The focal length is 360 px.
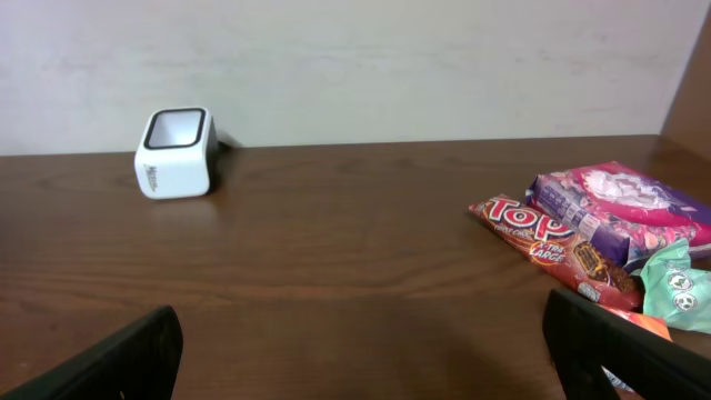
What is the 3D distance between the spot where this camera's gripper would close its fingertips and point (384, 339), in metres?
0.20

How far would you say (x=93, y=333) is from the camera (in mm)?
292

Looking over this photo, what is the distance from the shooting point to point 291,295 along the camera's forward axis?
0.32 meters

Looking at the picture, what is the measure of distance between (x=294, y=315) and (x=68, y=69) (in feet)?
1.78

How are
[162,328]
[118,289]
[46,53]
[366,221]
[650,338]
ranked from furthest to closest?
[46,53] → [366,221] → [118,289] → [162,328] → [650,338]

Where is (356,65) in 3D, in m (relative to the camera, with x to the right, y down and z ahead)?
(0.006, -0.204, 0.550)

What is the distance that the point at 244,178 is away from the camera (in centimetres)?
51.9

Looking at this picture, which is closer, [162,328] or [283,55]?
[162,328]

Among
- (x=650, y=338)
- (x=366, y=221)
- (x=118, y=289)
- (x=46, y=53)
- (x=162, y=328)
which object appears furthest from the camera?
(x=46, y=53)

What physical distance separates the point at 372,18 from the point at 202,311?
442 mm

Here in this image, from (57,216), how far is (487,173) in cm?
56.7

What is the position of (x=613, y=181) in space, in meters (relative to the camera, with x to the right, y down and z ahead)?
(0.272, -0.017, 0.371)

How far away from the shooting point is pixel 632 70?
56.6 centimetres

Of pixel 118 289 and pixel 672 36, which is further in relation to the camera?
pixel 672 36

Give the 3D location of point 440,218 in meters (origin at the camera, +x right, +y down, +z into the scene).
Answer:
(0.103, 0.023, 0.422)

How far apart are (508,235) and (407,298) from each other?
133 mm

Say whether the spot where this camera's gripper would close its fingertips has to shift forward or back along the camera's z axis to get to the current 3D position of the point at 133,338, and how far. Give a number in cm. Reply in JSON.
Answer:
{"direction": "back", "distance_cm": 1.8}

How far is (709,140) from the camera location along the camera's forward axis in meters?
0.54

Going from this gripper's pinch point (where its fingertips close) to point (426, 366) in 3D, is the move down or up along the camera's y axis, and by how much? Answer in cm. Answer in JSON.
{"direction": "down", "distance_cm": 8.8}

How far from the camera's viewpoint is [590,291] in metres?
0.30

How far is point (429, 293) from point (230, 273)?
0.623ft

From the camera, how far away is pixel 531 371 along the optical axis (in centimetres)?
25.5

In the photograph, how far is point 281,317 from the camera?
0.30 meters

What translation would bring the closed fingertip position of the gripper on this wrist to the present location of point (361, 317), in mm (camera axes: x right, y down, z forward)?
(8, 65, 206)

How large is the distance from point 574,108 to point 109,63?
74.3 cm

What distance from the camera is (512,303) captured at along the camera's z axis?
1.013 feet

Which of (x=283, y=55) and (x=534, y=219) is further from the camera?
(x=283, y=55)
